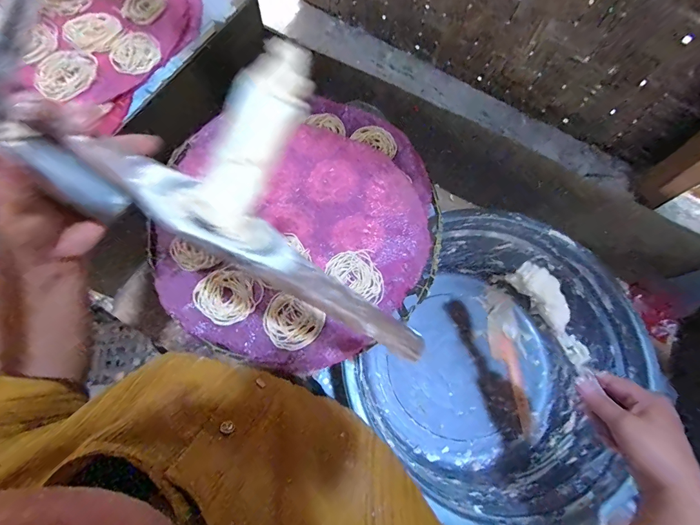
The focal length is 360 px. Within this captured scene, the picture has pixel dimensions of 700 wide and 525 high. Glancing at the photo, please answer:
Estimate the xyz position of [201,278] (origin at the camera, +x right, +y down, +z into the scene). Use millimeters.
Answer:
(-186, 21, 452)

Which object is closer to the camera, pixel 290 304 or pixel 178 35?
pixel 290 304

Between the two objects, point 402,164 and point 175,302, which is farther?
point 402,164

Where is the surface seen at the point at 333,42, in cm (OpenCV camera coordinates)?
(-3.5, -46.2, 75.6)

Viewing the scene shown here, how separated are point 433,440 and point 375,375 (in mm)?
139

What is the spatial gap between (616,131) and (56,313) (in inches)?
33.34

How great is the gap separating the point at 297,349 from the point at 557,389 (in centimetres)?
46.8

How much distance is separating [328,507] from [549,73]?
28.84 inches

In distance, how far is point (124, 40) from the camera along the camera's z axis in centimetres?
52.0

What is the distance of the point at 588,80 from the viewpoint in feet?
2.01

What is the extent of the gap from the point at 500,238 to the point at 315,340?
1.140 ft

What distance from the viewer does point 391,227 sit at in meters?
0.48

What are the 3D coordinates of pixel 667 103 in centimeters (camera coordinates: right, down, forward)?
(49.5, -24.8, 56.2)

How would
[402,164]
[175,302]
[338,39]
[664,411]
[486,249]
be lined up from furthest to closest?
[338,39], [486,249], [402,164], [175,302], [664,411]

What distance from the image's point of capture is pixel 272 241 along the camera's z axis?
0.25 m

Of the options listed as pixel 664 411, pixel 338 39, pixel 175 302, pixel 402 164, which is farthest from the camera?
pixel 338 39

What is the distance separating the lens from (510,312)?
0.67 m

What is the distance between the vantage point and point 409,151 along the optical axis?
52.8 cm

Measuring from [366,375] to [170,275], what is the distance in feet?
1.14

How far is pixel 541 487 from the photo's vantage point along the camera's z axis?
0.49m

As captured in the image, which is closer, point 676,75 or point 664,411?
point 664,411

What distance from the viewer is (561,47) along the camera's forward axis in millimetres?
588

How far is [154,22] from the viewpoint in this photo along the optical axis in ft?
1.81
